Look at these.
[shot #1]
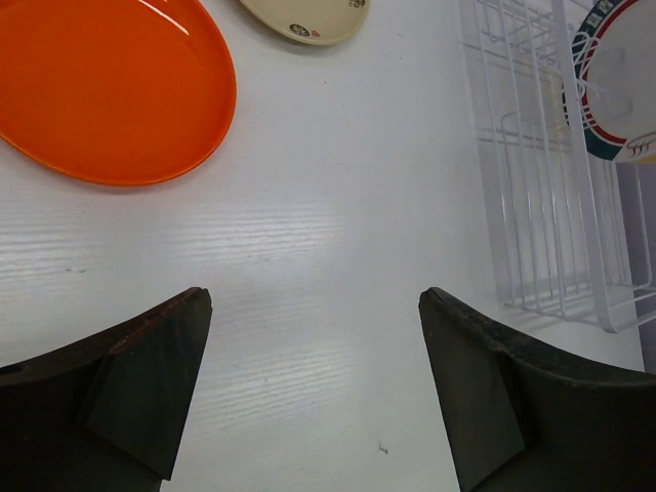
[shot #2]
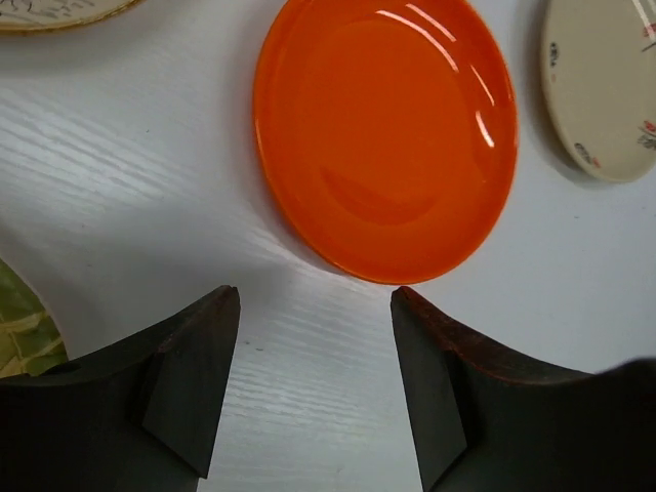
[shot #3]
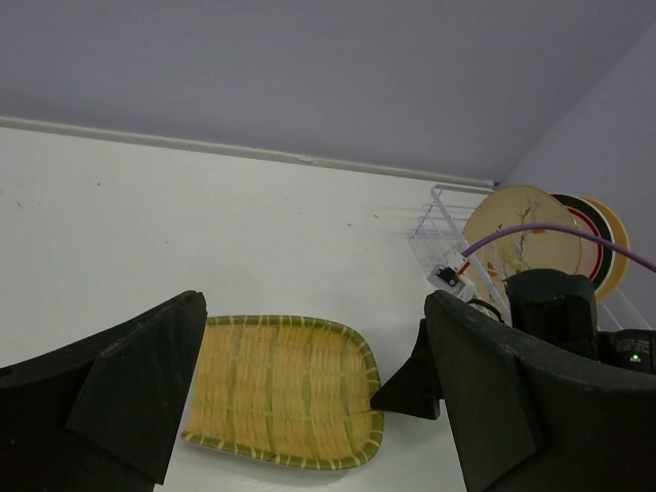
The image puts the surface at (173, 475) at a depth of 0.354 meters.
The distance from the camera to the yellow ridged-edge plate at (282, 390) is 0.432 meters.
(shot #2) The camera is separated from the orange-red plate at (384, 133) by 0.198 meters.
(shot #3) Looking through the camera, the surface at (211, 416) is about 0.388 meters away.
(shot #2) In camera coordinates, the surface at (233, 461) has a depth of 0.179 meters.
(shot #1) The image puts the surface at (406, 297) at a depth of 0.362 meters.
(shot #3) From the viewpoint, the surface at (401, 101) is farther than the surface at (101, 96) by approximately 0.161 meters.
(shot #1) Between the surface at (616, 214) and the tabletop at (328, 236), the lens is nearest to the tabletop at (328, 236).
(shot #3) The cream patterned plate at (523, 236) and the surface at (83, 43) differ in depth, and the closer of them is the surface at (83, 43).
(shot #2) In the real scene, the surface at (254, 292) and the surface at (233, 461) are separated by 0.077 meters, point to point.
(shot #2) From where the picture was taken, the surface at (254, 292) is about 0.178 meters away.
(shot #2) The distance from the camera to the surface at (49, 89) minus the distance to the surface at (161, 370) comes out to 0.054 meters.
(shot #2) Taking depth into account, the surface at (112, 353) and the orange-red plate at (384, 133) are 0.156 meters apart.
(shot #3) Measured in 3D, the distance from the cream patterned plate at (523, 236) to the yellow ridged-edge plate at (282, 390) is 0.430 meters.
